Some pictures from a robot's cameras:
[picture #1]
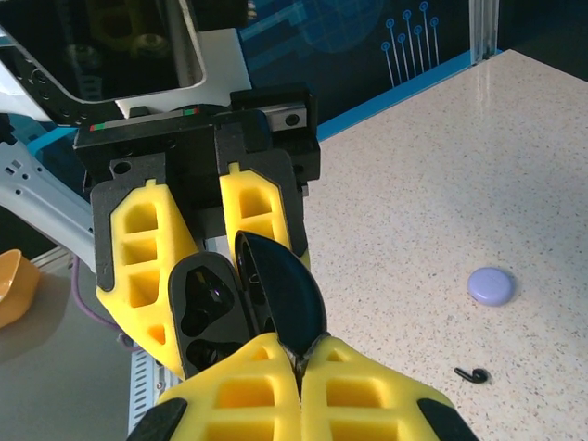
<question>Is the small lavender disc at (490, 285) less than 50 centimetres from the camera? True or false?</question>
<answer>true</answer>
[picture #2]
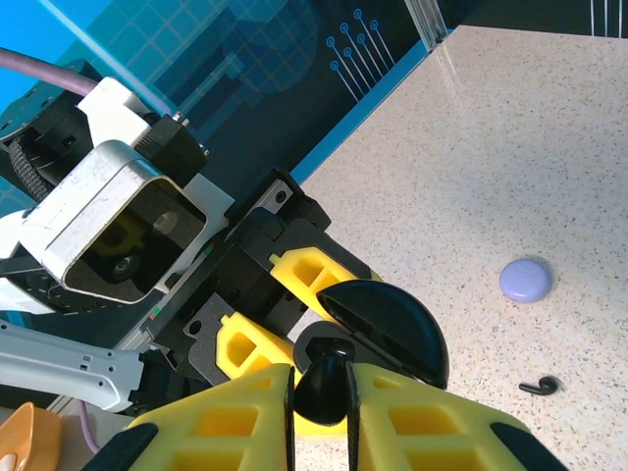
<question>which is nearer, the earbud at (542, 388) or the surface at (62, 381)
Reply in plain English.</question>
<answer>The closer one is the earbud at (542, 388).</answer>
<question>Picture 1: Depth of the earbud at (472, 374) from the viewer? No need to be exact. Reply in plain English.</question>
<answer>I'd estimate 39 centimetres.</answer>
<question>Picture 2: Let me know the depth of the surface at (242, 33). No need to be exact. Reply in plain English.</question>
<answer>The depth is 65 centimetres.</answer>
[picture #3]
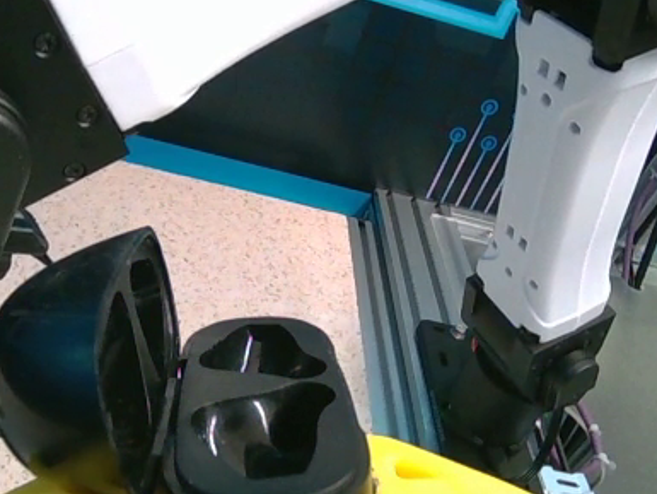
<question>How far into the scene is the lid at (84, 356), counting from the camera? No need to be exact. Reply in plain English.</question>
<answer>The camera is 7 centimetres from the lid at (84, 356).</answer>
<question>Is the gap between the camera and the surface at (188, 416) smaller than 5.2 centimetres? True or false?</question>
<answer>false</answer>
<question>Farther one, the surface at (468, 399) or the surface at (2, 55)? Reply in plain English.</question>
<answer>It's the surface at (468, 399).</answer>
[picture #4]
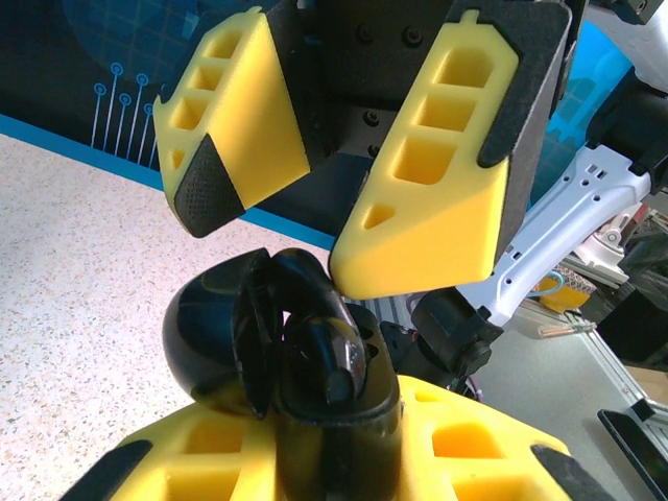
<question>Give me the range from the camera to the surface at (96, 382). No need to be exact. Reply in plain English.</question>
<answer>Depth: 35 centimetres.</answer>
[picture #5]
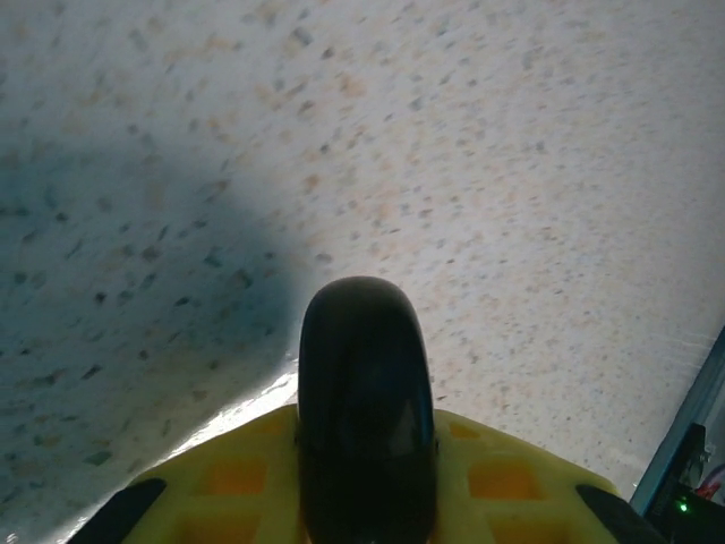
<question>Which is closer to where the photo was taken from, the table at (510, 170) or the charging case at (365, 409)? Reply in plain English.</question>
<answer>It looks like the charging case is nearer.</answer>
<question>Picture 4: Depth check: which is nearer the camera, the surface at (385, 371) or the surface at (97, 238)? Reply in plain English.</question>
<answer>That's the surface at (385, 371).</answer>
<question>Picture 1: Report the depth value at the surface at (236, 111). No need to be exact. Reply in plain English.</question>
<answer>I'd estimate 14 centimetres.</answer>
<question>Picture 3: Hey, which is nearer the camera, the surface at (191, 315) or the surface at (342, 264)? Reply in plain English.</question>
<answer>The surface at (191, 315).</answer>
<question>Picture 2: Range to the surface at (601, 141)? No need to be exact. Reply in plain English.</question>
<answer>The surface at (601, 141) sits about 46 centimetres away.</answer>
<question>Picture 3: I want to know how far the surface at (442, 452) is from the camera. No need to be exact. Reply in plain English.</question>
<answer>It's 49 centimetres away.</answer>
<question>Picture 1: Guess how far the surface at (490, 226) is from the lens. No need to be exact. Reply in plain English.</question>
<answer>50 centimetres.</answer>
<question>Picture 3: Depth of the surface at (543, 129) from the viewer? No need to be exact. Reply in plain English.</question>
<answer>Its depth is about 32 centimetres.</answer>
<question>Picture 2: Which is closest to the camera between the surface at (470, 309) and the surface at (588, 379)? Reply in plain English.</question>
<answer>That would be the surface at (588, 379).</answer>
